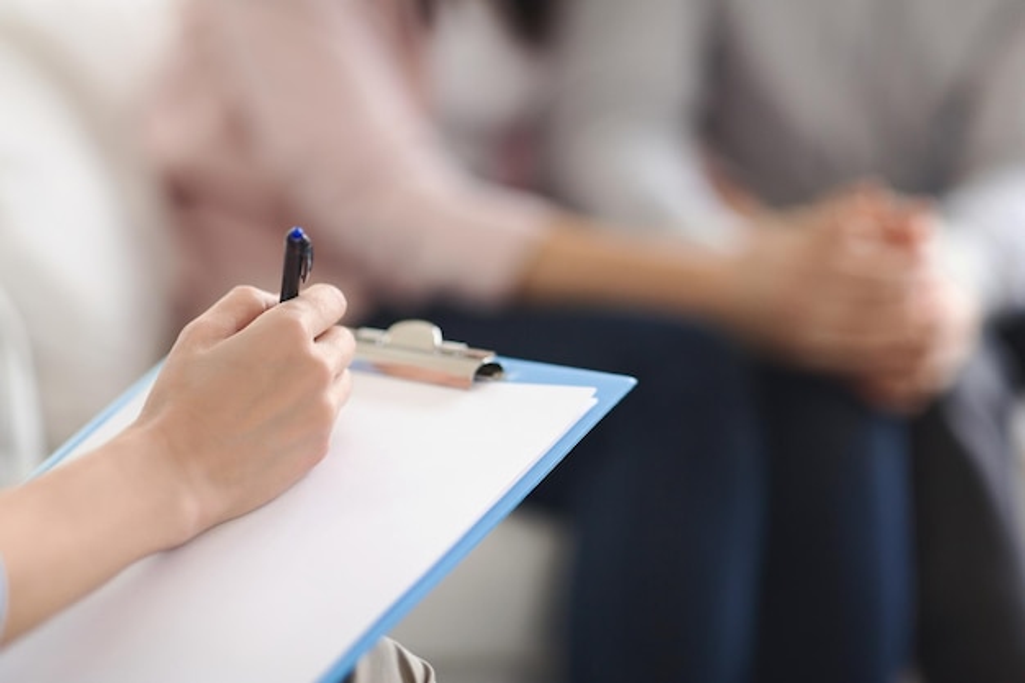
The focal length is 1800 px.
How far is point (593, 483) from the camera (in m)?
1.492
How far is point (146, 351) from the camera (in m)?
1.547
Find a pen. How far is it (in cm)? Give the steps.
Location: (295, 262)
Edges: (287, 300), (302, 228)
Apparent span = √((302 - 287)² + (300 - 228)²) = 74 px
Actual span ≈ 3.9 cm
Distance = focal length · actual span / apparent span = 1800 · 3.9 / 74 = 94.9 cm
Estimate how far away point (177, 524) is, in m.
0.900
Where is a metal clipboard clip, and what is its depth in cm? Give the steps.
Location: (424, 354)
Edges: (356, 339), (503, 372)
Apparent span = √((503 - 356)² + (372 - 339)²) = 151 px
Actual span ≈ 8.7 cm
Distance = focal length · actual span / apparent span = 1800 · 8.7 / 151 = 103.7 cm
